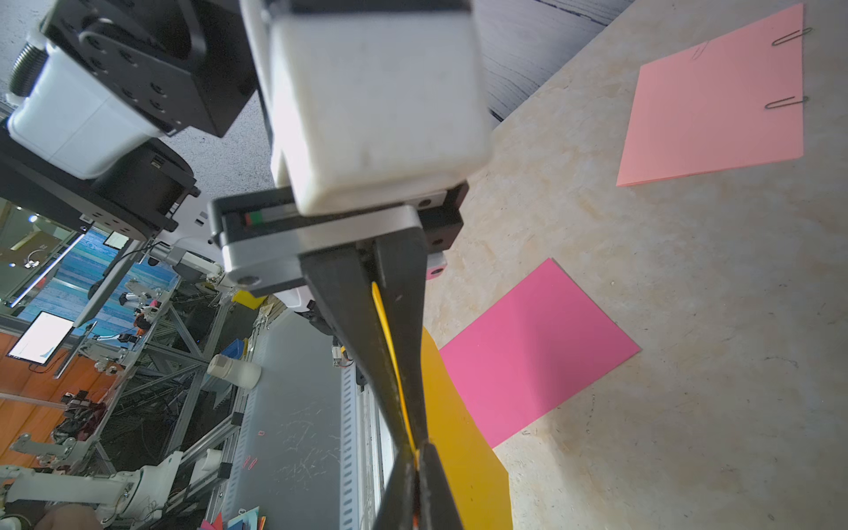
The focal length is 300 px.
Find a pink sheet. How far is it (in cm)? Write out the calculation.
Location: (543, 345)
Edges: (498, 301), (566, 399)
Apparent span = √((566 - 498)² + (399 - 301)²) = 119 px
Actual span ≈ 13.8 cm
Depth = focal length × actual span / apparent span = 300 × 13.8 / 119 = 34.8 cm
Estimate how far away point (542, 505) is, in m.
0.279
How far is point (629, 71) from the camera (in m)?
0.444
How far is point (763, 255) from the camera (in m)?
0.257
